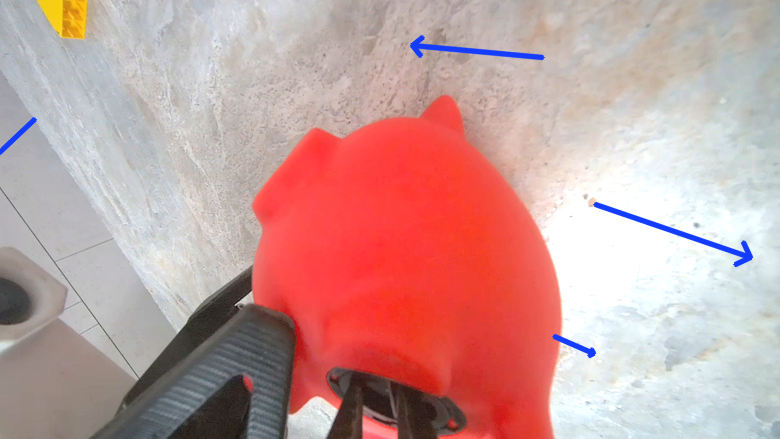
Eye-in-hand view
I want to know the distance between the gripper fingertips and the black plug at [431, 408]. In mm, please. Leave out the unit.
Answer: 22
